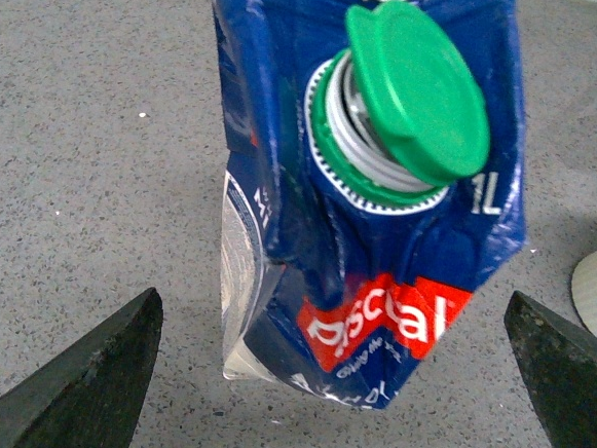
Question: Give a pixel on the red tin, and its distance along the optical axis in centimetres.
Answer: I don't see any red tin in this image.

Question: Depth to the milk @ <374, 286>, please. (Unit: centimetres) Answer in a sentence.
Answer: Looking through the camera, the milk @ <374, 286> is about 8.9 cm away.

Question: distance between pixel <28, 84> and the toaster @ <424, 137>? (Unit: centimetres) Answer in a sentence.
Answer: I can't answer that: there isn't a toaster in the photo.

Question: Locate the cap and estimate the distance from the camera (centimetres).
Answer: <415, 90>, 6.0 cm

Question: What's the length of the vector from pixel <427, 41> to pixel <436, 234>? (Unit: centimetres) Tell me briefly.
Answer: Straight-line distance, pixel <427, 41> to pixel <436, 234>: 3.4 cm.

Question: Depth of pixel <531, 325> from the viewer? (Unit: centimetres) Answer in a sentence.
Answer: Pixel <531, 325> appears at a camera distance of 9.2 cm.

